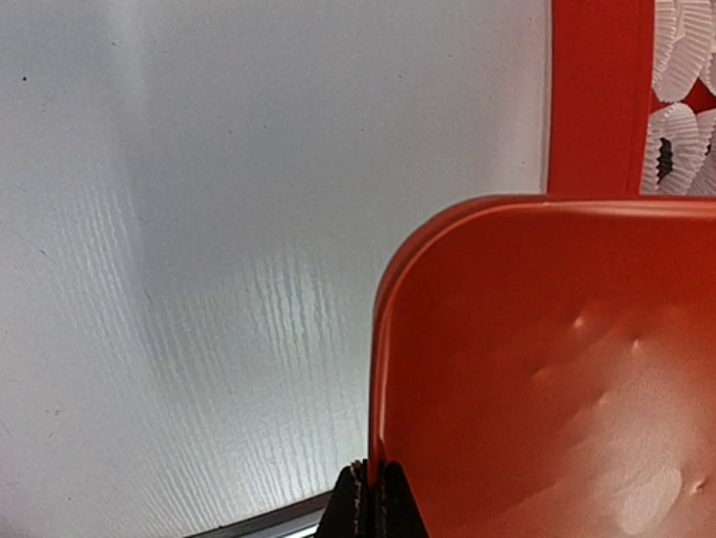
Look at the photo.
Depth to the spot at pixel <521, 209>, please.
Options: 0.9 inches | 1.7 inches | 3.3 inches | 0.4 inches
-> 3.3 inches
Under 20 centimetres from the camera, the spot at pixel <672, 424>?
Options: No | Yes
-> Yes
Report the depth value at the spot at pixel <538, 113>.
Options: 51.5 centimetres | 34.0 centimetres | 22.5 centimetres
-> 22.5 centimetres
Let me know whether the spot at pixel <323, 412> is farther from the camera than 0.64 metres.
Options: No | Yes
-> No
